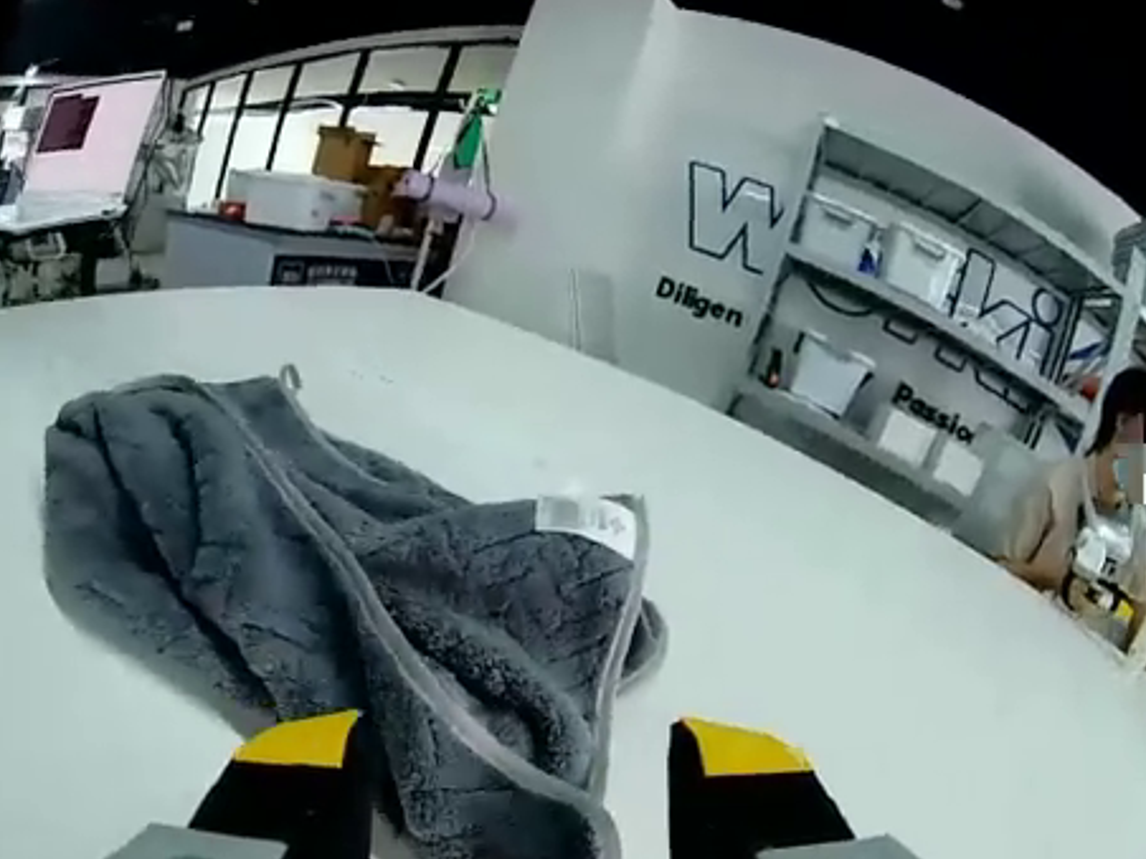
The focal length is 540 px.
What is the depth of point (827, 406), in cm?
207.6
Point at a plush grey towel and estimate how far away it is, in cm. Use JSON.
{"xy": [270, 556], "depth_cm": 20.5}
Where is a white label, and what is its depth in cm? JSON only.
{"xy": [602, 523], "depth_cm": 25.8}
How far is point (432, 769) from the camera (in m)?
0.141
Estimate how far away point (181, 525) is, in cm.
21.5
